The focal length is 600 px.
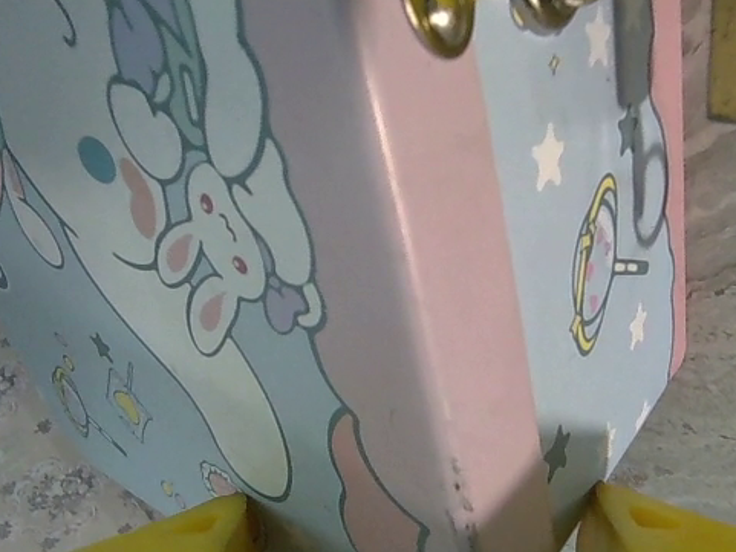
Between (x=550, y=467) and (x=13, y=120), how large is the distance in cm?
8.7

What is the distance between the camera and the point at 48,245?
0.098 metres

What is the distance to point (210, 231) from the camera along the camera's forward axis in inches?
2.61

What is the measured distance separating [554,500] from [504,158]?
0.154ft

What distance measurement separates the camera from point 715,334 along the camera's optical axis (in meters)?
0.105

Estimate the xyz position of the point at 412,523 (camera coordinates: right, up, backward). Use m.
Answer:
(0.005, -0.028, -0.065)

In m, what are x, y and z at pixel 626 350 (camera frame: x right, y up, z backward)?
(0.039, -0.011, -0.089)

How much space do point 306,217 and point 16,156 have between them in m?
0.059

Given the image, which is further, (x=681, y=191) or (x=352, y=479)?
(x=681, y=191)

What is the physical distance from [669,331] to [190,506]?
9.2cm

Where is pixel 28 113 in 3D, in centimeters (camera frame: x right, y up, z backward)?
(-4.5, 2.1, -8.2)

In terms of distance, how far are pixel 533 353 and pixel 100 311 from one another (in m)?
0.068

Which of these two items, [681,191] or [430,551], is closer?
[430,551]

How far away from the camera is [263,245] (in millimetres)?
61

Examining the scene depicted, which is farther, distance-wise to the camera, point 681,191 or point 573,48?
point 681,191

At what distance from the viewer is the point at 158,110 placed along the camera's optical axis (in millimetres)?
63

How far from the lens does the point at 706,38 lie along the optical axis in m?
0.089

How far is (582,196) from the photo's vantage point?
7.3 cm

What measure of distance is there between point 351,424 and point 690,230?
7.3 cm

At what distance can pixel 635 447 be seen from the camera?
5.02 inches

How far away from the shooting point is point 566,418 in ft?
0.254
